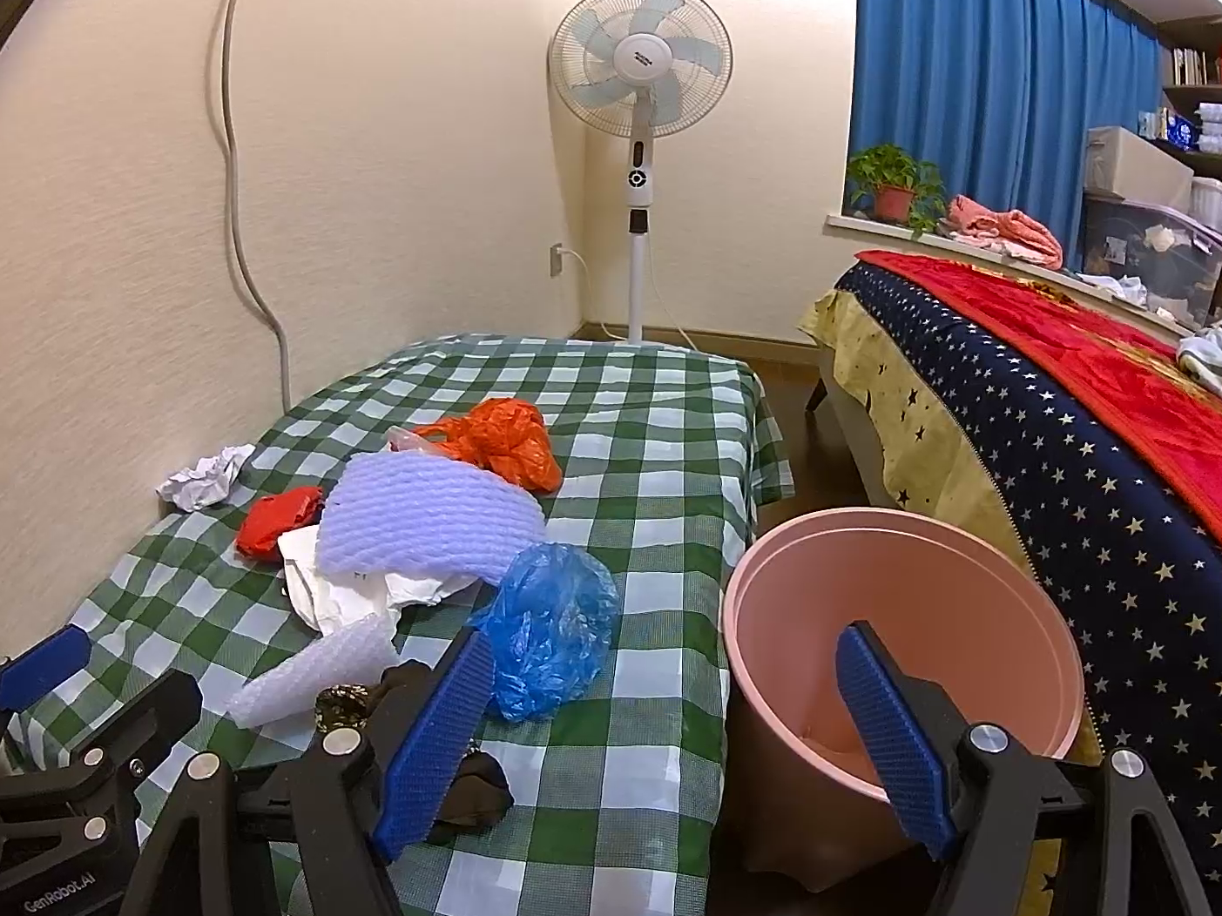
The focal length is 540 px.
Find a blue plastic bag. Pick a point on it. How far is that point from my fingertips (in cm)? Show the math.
Where the fingertips would meet: at (667, 646), depth ≈ 12.9 cm
Blue plastic bag: at (550, 619), depth ≈ 24.4 cm
Ahead = object depth − fingertip depth = 24.4 − 12.9 = 11.5 cm
Right of the fingertips ≈ -5.4 cm
Down from the fingertips ≈ 2.0 cm
Total distance = √(ahead² + right² + down²) = √(11.5² + (-5.4)² + 2.0²) = 12.9 cm
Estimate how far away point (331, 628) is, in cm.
25.1
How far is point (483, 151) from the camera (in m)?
0.79
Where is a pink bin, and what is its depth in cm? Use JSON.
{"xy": [951, 608], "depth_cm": 38.4}
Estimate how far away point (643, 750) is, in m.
0.21
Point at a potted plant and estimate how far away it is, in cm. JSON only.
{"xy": [908, 191], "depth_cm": 147.7}
